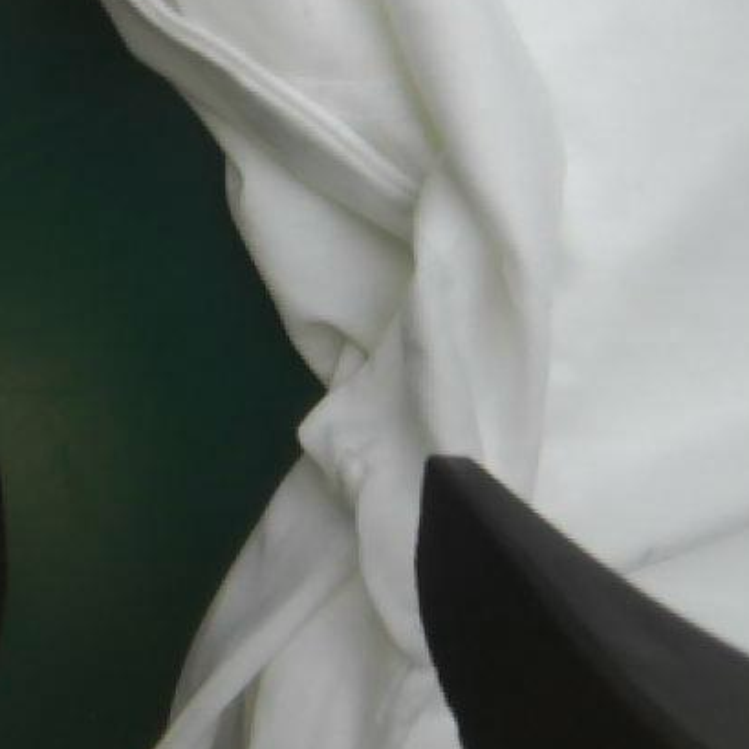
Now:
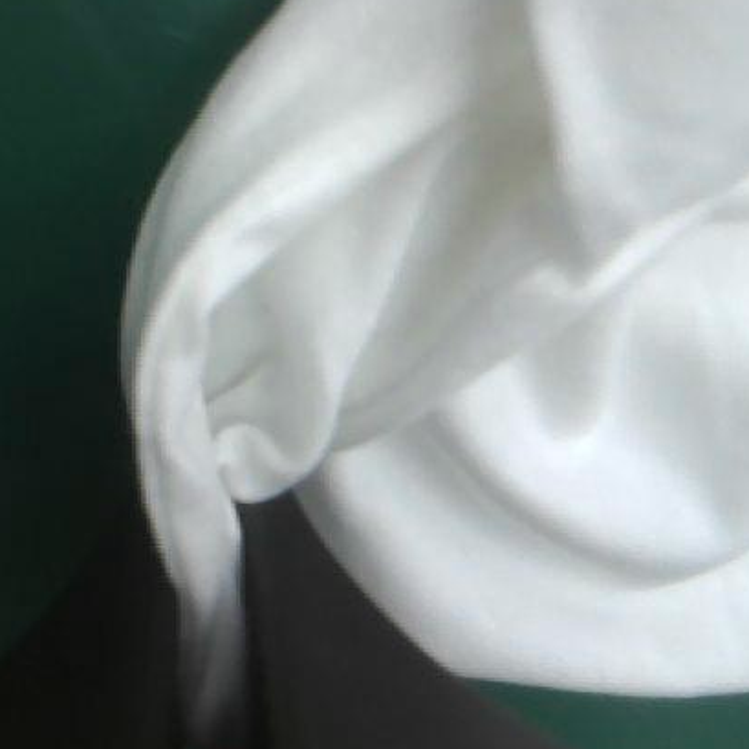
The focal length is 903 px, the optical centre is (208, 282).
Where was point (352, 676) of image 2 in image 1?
on the gripper
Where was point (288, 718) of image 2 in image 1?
on the gripper
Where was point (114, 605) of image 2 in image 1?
on the gripper
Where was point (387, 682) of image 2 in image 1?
on the gripper
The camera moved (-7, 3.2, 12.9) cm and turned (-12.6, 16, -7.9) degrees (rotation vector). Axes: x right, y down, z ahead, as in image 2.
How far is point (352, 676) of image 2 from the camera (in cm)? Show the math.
In image 1: it moves with the camera, so can't triangulate
Depth ~ 7.0 cm
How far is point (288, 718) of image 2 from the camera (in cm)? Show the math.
In image 1: it moves with the camera, so can't triangulate
Depth ~ 6.3 cm
